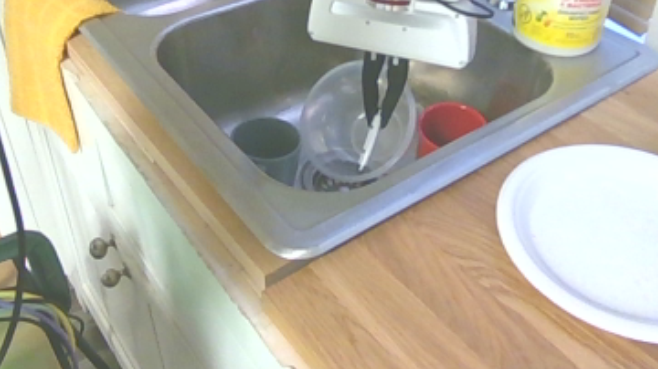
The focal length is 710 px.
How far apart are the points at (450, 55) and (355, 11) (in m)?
0.123
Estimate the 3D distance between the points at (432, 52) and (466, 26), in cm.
5.3
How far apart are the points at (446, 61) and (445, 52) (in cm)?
1.1
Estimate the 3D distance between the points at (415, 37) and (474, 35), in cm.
6.5
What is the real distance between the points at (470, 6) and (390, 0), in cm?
8.8
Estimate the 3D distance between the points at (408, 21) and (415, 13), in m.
0.013
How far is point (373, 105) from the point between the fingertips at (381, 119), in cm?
2.6
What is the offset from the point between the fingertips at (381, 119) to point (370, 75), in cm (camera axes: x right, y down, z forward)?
-1.6, -5.4, -2.6
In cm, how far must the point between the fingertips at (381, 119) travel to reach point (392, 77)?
6.5
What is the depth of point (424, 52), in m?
0.812
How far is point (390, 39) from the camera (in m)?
0.826
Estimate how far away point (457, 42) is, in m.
0.790
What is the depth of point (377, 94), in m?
0.867
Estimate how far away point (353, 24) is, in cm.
84.2
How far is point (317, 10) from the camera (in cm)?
85.7
